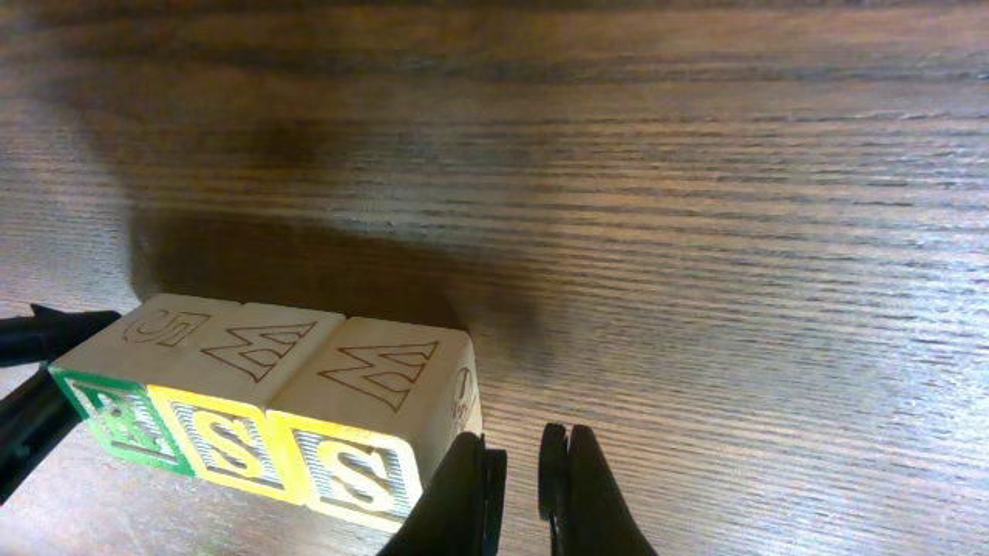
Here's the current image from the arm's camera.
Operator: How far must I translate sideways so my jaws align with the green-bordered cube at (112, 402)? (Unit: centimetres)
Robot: Around 8.2 centimetres to the left.
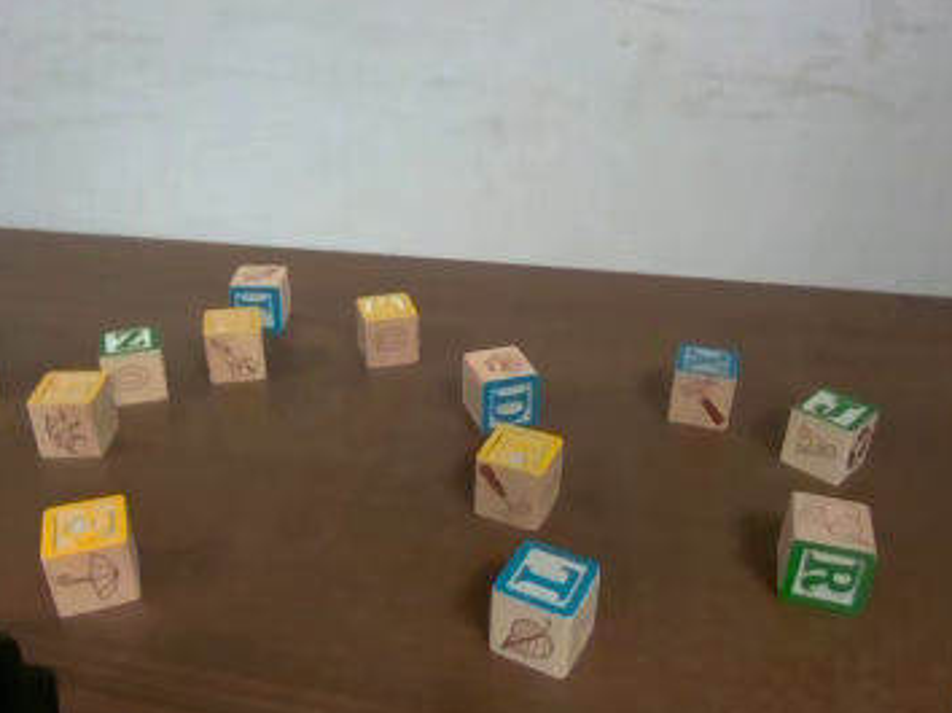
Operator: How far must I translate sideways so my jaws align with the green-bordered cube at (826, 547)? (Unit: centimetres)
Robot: Around 14.0 centimetres to the right.
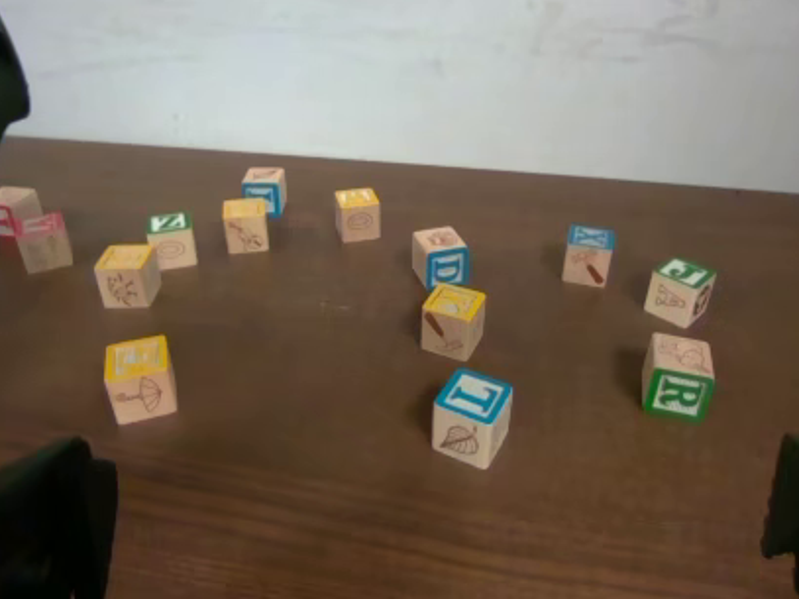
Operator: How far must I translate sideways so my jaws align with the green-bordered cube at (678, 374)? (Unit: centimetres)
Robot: Around 14.0 centimetres to the right.
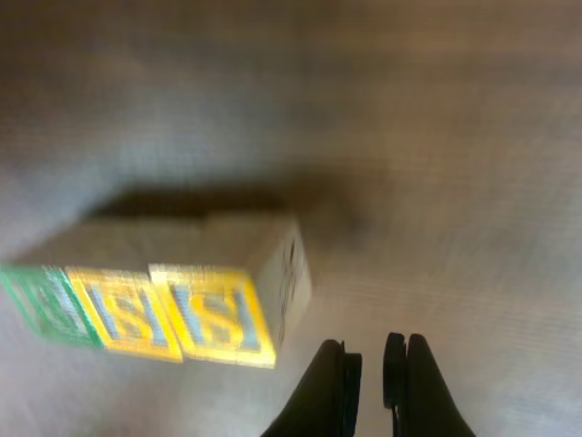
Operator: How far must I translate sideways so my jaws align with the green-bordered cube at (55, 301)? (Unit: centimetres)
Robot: Around 8.9 centimetres to the left.
